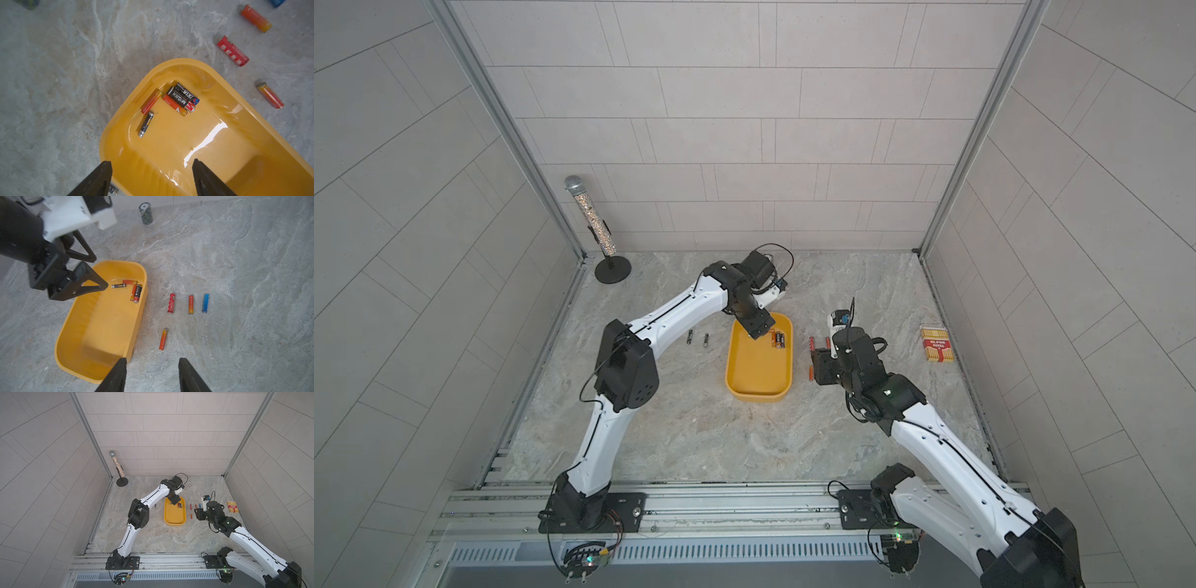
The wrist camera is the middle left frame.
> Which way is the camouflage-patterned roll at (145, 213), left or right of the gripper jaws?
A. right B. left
B
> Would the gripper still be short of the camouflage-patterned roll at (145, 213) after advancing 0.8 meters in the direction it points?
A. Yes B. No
B
